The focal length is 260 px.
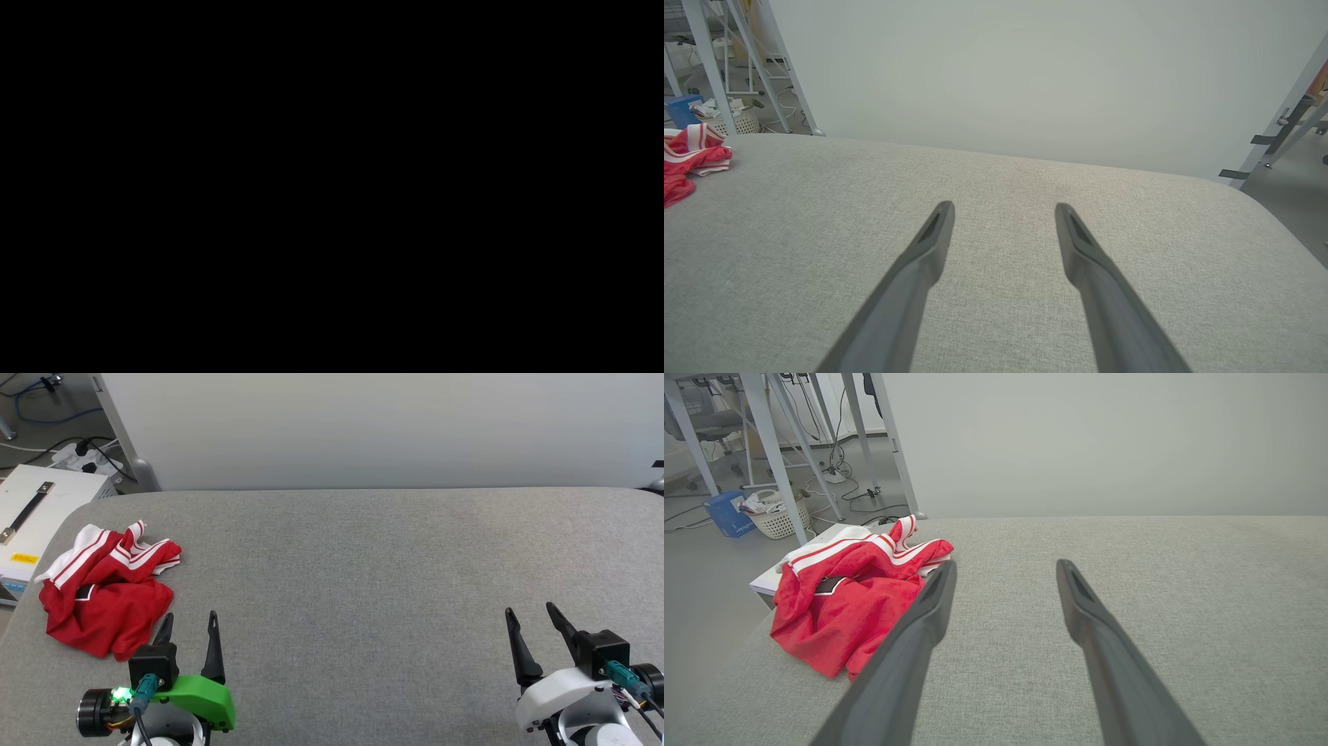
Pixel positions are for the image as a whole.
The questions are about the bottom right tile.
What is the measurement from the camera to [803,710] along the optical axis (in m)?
0.216

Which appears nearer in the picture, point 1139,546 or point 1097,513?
point 1139,546

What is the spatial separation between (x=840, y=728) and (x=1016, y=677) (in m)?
0.197

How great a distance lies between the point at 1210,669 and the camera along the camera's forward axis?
0.213 meters

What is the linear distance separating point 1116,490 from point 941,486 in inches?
18.17

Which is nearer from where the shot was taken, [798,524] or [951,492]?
[951,492]

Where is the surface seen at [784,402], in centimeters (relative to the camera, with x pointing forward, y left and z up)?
(100.2, 87.3, 61.6)

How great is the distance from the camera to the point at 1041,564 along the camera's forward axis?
1.111ft

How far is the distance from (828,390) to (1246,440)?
298.9 centimetres

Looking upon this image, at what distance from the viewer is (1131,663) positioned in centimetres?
6.0

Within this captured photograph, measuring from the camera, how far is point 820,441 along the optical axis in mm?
2339

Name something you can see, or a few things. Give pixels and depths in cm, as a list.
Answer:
- red cloth [846, 606]: 23.7 cm

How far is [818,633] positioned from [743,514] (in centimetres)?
153.4

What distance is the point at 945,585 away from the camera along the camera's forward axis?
90mm

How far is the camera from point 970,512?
737 millimetres

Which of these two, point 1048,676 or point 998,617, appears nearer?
point 1048,676

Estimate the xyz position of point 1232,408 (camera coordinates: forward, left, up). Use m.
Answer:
(0.492, -0.486, 0.291)

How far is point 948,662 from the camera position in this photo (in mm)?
240
